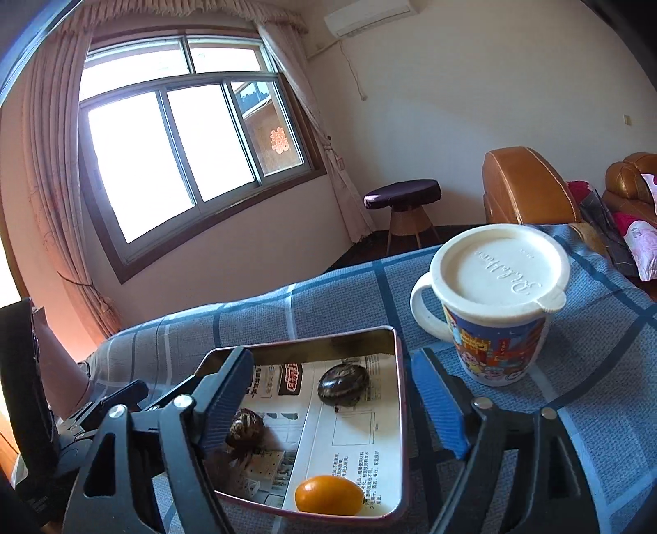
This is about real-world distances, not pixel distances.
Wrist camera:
Point (334, 431) and point (338, 138) sit about 2.520 m from each other.
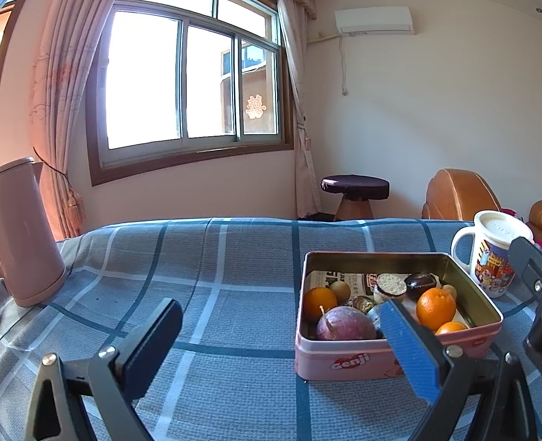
Point (333, 142) and point (299, 86) sit about 0.698 m from each other.
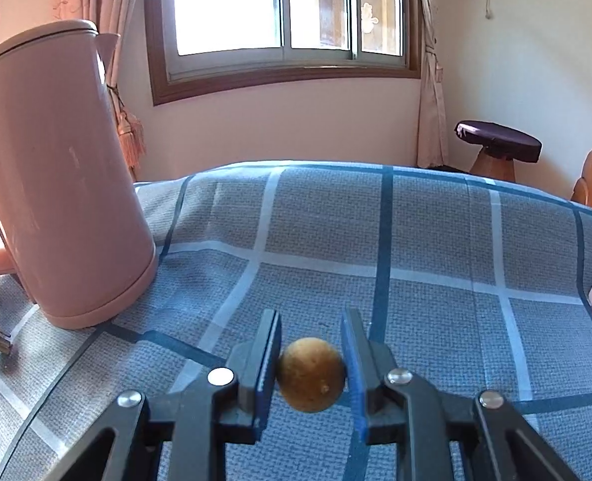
Point (348, 34) and point (510, 76) sit about 1.312 m from each other.
